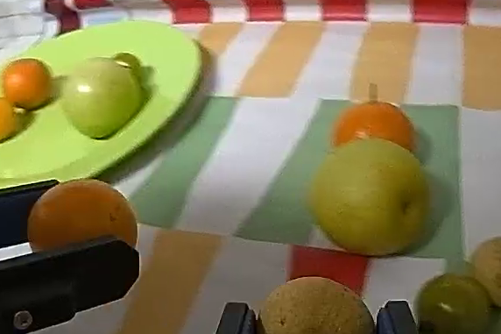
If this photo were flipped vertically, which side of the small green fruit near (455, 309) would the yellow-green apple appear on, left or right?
left
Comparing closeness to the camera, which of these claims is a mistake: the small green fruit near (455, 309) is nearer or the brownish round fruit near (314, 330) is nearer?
the small green fruit is nearer
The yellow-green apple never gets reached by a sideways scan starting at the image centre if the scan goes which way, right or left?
left
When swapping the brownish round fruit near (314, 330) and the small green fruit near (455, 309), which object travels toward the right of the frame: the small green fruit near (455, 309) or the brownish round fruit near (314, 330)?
the brownish round fruit
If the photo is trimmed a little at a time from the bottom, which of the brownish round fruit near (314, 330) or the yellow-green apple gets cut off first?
the brownish round fruit
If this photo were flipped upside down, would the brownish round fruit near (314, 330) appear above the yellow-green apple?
yes
